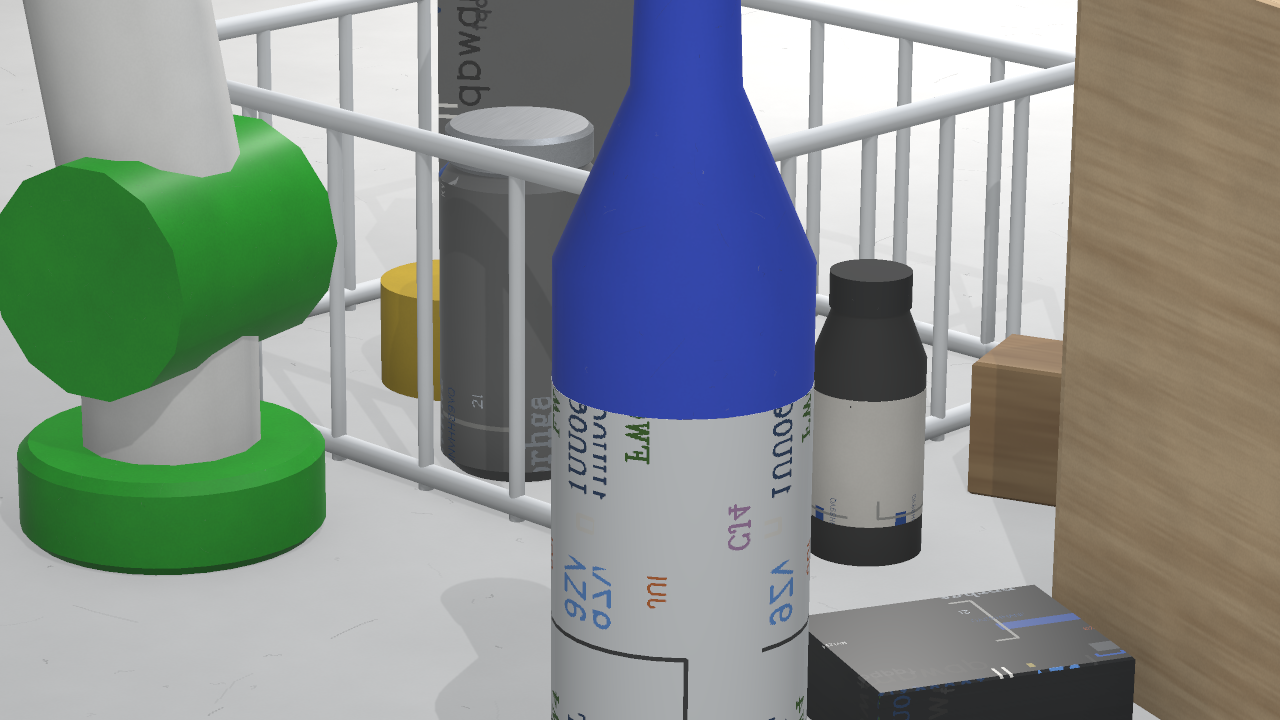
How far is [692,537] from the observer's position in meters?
1.08

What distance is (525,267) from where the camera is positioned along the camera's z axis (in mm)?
1445

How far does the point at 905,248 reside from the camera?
1.65 m

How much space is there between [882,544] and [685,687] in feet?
0.99

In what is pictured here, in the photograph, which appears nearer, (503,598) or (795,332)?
(795,332)

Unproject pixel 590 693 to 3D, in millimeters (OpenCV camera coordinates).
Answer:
(-14, 97, 1110)

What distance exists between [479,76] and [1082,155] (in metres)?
0.40

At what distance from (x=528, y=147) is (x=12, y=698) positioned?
0.30 m

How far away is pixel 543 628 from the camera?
4.365ft

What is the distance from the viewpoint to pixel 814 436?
139.0cm

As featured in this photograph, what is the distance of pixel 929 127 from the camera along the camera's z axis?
6.642ft

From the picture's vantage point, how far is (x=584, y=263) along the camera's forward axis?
3.533ft

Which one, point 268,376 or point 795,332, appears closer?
point 795,332

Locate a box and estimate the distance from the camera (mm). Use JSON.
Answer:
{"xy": [966, 661], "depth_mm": 1225}

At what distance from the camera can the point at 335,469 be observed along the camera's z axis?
1489 millimetres

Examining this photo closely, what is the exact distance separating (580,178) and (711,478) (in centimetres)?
30.7

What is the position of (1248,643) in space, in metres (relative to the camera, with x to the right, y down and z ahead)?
(0.191, 0.089, 1.205)

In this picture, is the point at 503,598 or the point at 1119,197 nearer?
the point at 1119,197
